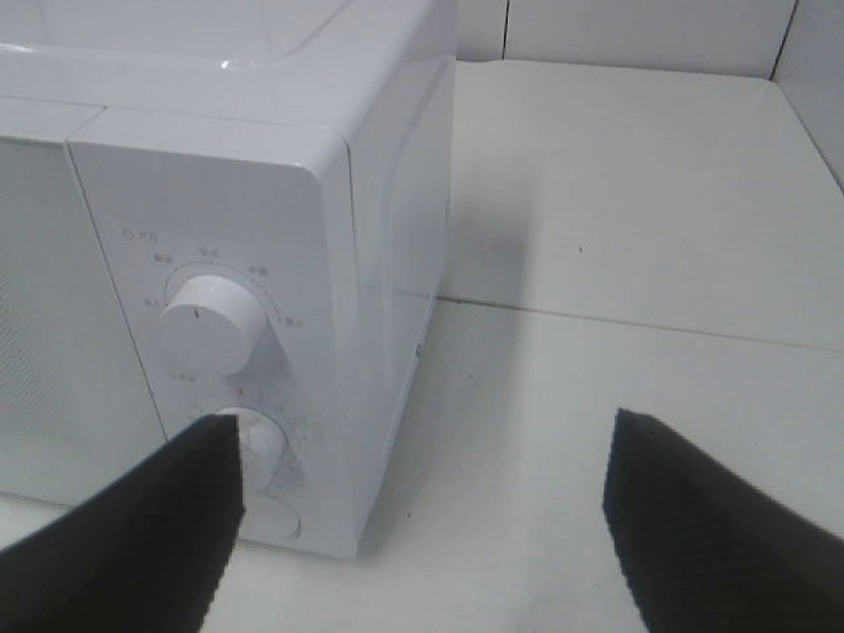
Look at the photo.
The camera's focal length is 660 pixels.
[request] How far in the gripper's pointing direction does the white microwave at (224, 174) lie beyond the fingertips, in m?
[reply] 0.128
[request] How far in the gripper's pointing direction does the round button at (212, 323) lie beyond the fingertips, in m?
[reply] 0.128
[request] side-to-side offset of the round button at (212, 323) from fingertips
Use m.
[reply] left by 0.076
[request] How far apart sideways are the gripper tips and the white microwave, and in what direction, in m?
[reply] left by 0.066
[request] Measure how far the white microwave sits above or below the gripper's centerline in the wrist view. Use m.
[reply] up by 0.028
